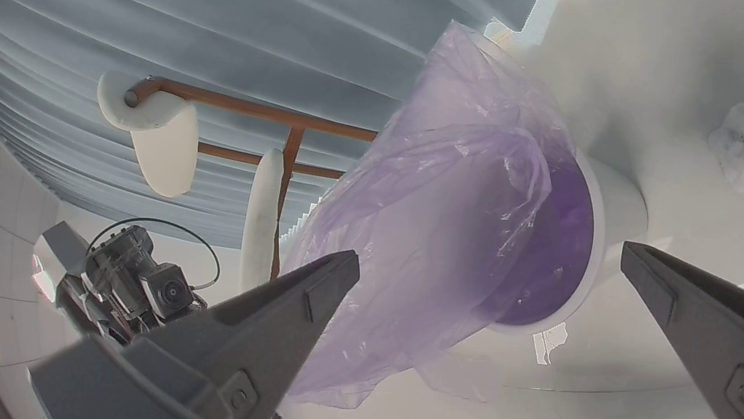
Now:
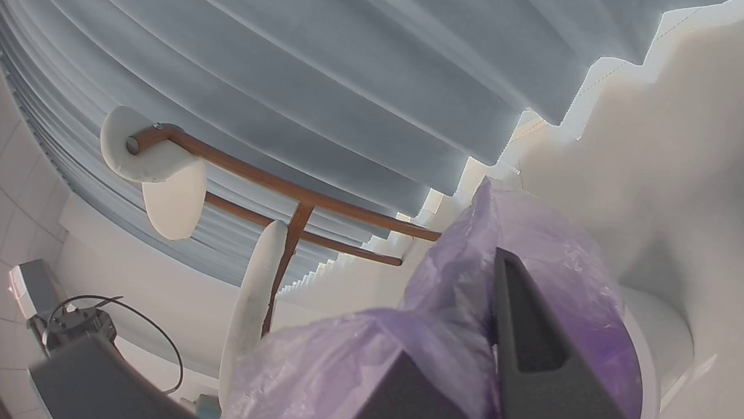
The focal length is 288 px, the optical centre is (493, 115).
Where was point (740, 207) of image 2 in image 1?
[680, 90]
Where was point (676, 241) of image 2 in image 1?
[627, 122]
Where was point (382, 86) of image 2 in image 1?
[355, 8]
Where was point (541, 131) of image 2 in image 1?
[506, 40]
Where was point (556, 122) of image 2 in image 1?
[518, 28]
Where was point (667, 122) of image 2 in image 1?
[617, 22]
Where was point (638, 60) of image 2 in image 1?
out of view
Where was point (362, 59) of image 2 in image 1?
out of view
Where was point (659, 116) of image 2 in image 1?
[610, 18]
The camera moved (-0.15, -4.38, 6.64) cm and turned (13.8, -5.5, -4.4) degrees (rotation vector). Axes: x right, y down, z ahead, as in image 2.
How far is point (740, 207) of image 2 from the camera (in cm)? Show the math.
Same point in image 1: (680, 90)
Lens distortion: too large to triangulate
Depth ≈ 30.1 cm
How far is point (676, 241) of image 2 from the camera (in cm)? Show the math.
Same point in image 1: (627, 122)
Lens distortion: too large to triangulate
Depth ≈ 34.8 cm
